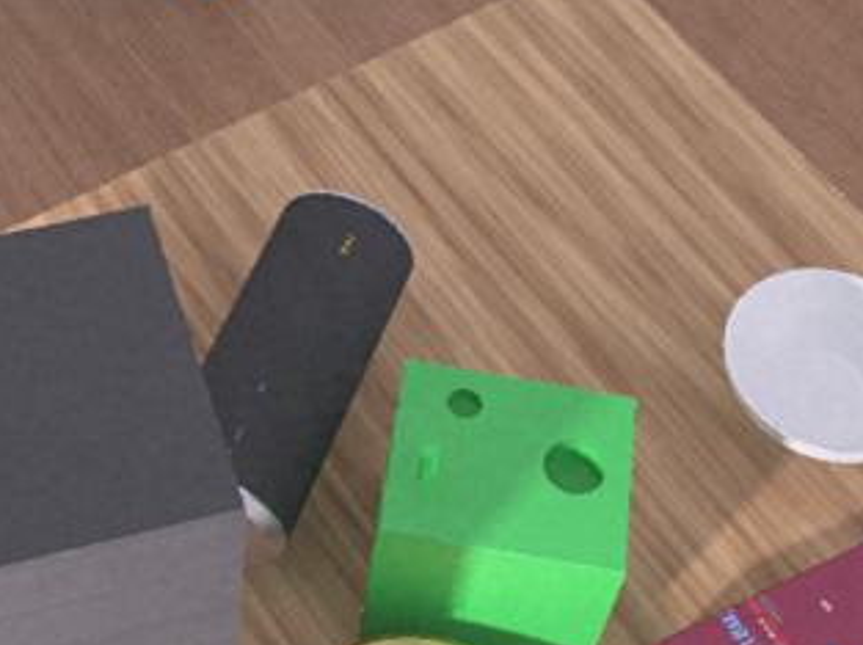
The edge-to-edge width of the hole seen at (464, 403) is 0.01 metres.
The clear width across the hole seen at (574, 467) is 0.02 metres.
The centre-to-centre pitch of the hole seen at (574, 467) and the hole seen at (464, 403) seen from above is 0.04 metres.
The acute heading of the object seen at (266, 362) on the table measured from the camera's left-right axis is 70°.
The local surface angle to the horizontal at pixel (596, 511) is 0°.
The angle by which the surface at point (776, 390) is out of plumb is 89°.
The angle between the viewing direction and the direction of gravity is 35°.
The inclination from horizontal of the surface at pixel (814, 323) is 45°.
